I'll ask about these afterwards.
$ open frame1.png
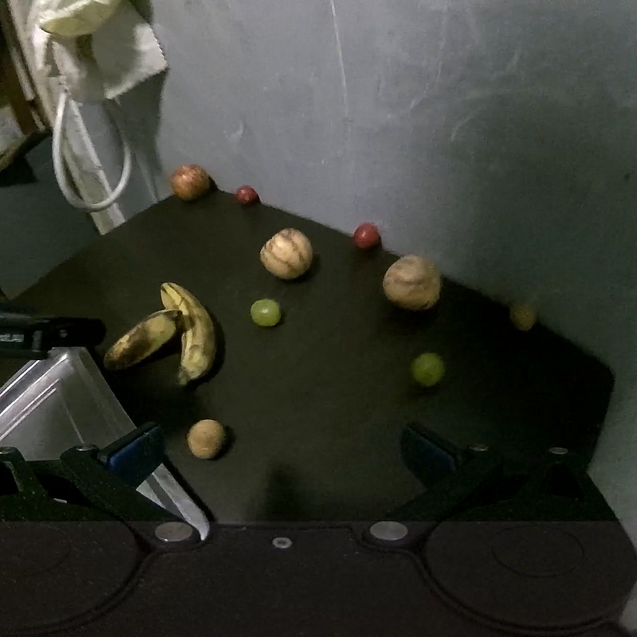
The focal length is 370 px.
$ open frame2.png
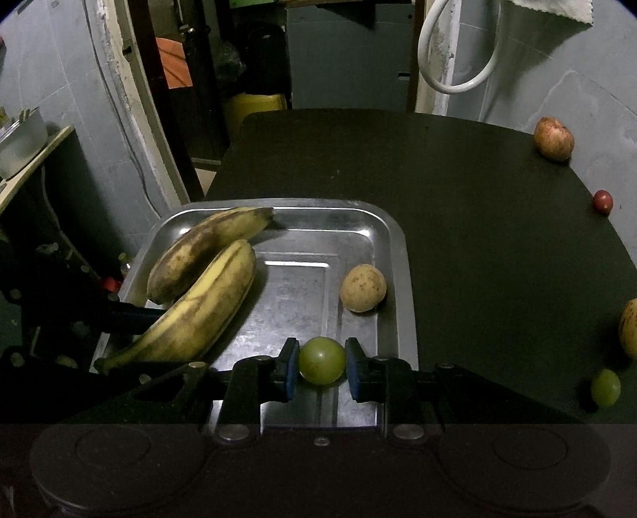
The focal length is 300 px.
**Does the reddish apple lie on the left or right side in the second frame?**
right

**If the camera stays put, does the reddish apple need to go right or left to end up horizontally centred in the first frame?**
right

